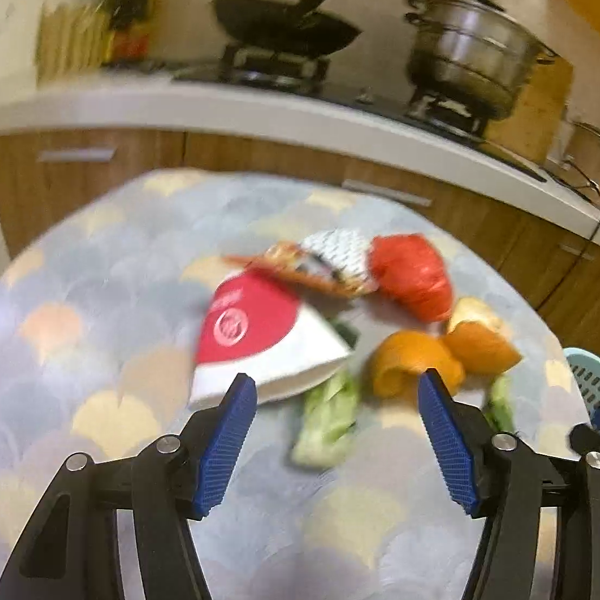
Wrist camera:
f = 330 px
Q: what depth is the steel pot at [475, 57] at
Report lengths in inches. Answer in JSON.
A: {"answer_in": 20.3}
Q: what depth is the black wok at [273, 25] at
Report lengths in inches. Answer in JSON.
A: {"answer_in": 16.6}
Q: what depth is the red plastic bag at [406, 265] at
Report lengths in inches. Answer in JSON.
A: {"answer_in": 10.5}
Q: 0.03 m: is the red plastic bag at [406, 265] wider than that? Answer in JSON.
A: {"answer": true}
